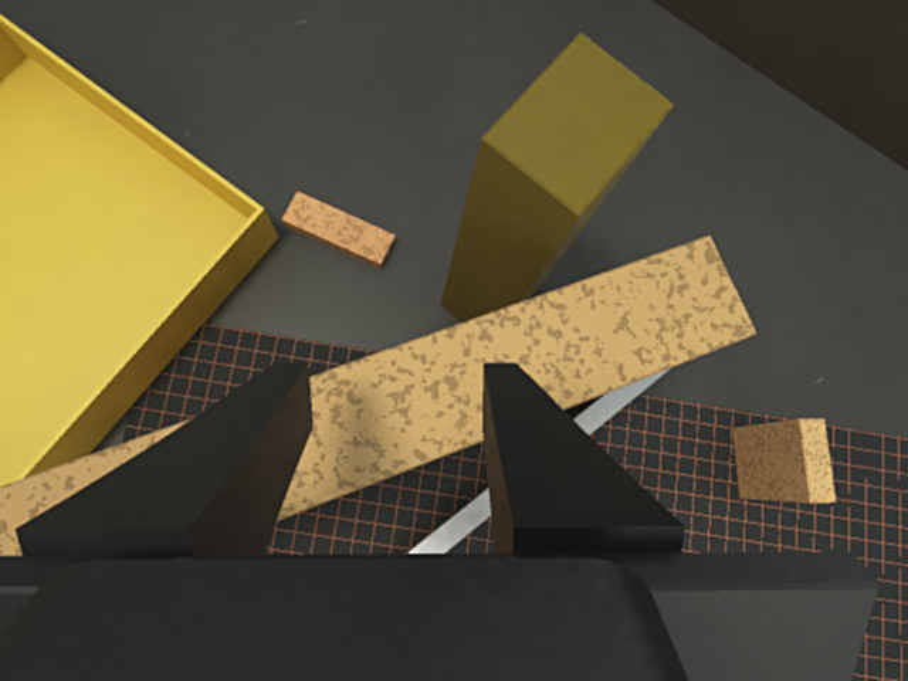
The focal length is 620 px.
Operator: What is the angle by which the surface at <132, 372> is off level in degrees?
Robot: Around 90°.
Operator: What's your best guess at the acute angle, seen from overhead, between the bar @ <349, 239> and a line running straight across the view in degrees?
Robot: Around 24°.
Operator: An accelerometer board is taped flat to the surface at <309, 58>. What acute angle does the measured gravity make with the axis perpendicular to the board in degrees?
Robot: Around 0°.
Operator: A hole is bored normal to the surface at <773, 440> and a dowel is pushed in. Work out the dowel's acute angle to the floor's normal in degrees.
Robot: Around 90°.
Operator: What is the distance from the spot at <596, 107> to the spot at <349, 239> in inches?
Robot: Around 8 inches.
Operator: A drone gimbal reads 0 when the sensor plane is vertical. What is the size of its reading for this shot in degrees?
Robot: Around 77°.
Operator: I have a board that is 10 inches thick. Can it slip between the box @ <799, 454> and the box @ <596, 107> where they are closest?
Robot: No.
